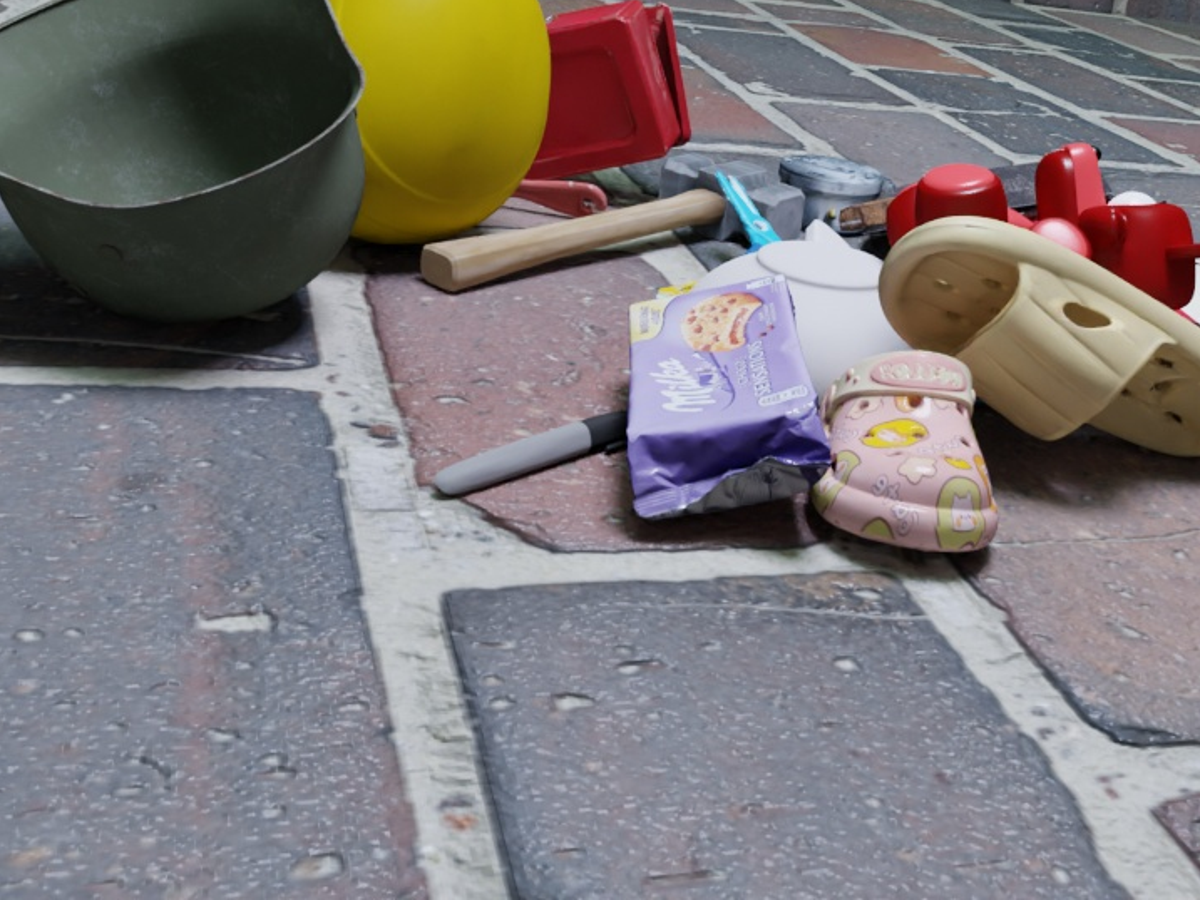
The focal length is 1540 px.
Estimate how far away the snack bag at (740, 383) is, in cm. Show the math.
Edge pixels: (732, 283), (731, 509)
Real size across the view ≈ 11.8 cm
Size in pixels = √((732 - 731)² + (509 - 283)²) = 226 px
Distance = focal length · real size / size in pixels = 1540 · 11.8 / 226 = 80.4 cm
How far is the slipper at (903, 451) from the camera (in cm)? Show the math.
Edge pixels: (906, 350), (907, 549)
Real size across the view ≈ 10.3 cm
Size in pixels = √((907 - 906)² + (549 - 350)²) = 199 px
Distance = focal length · real size / size in pixels = 1540 · 10.3 / 199 = 79.7 cm
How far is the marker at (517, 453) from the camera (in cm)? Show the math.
Edge pixels: (431, 485), (627, 425)
Real size across the view ≈ 10.2 cm
Size in pixels = √((627 - 431)² + (485 - 425)²) = 205 px
Distance = focal length · real size / size in pixels = 1540 · 10.2 / 205 = 76.6 cm
